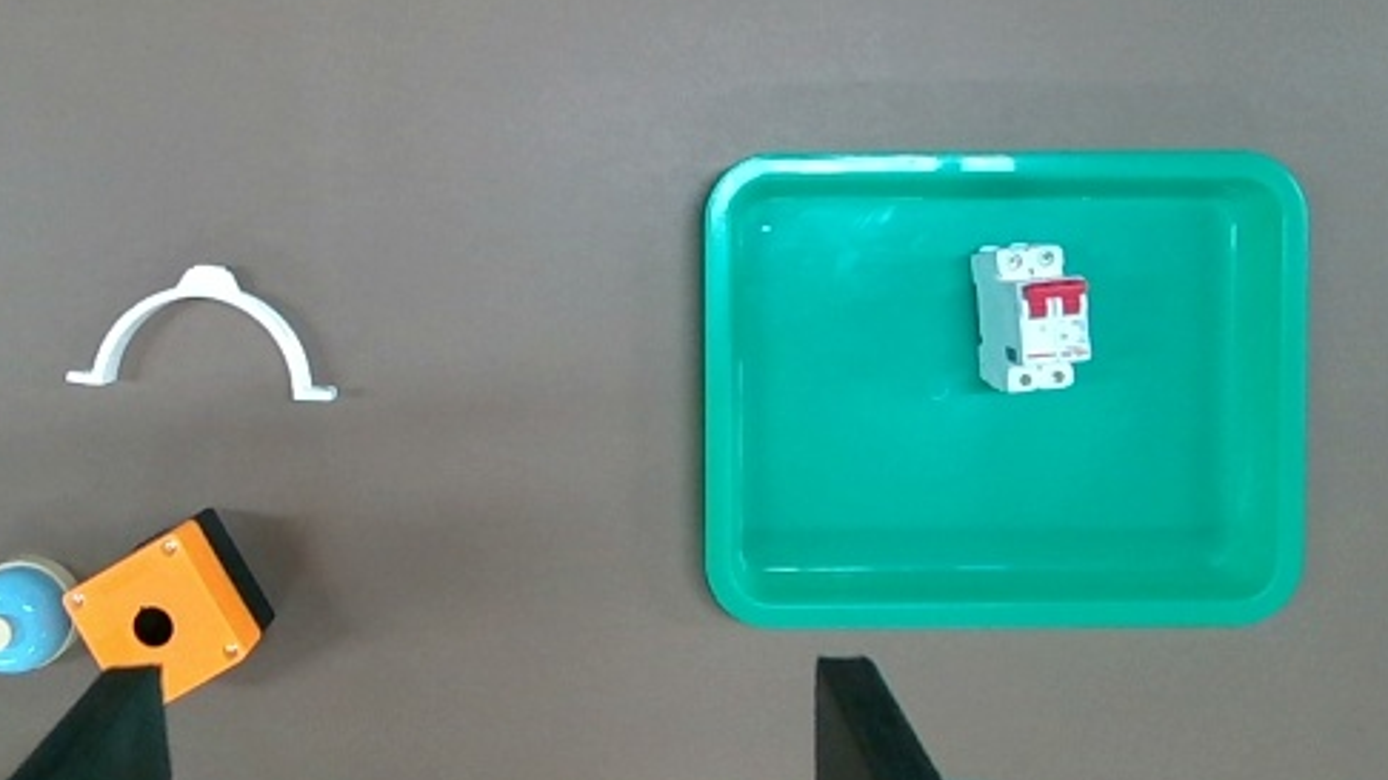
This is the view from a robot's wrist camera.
one word, left or right: which side of the white curved clip is the green tray located at (883, 490) on in the picture?
=> right
Is a gripper opening of 19 centimetres wide enough to fit around the green tray located at (883, 490)? (Y/N)
=> N
Vertically in the image, from the white curved clip to the green tray located at (883, 490): up or down?
=> down
